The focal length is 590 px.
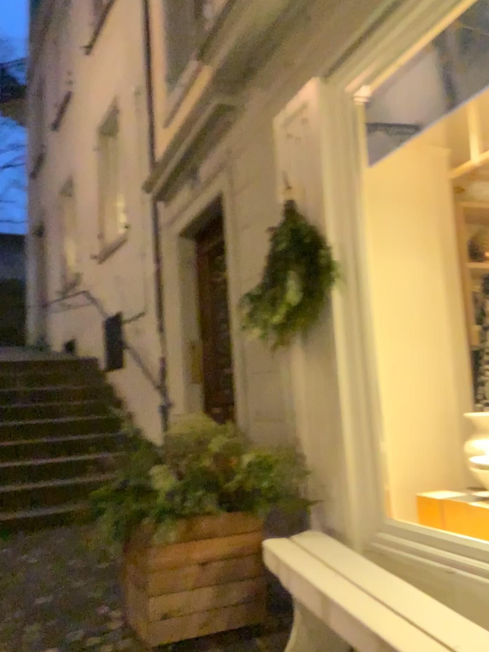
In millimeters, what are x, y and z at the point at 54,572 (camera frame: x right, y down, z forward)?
(-1093, 1422, 3401)

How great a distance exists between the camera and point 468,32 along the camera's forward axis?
205 centimetres

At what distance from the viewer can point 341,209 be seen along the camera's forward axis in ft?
8.41

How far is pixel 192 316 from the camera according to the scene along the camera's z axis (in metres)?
4.72

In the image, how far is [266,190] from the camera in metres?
3.21

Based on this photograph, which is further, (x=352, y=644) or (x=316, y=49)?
(x=316, y=49)

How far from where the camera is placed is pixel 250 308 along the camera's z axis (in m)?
2.63

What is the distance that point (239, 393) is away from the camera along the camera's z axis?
3.59 meters

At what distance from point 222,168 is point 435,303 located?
1.83 metres

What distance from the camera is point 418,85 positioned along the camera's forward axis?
2301 millimetres

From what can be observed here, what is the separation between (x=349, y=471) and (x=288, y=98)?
1.82m

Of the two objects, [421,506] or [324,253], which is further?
[324,253]

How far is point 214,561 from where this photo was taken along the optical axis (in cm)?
250

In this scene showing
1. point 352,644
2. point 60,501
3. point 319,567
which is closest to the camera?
point 352,644

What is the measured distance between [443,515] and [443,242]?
49.3 inches

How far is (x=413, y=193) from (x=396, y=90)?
49 cm

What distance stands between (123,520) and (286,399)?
1.00m

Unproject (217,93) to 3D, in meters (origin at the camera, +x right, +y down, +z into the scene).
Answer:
(-0.16, -1.37, 3.49)

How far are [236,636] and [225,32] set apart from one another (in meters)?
2.91

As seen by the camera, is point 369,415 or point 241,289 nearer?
point 369,415

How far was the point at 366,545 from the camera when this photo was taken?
235cm

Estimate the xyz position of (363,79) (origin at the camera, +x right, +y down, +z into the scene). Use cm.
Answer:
(50, -104, 249)

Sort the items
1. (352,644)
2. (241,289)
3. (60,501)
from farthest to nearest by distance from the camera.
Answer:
(60,501), (241,289), (352,644)
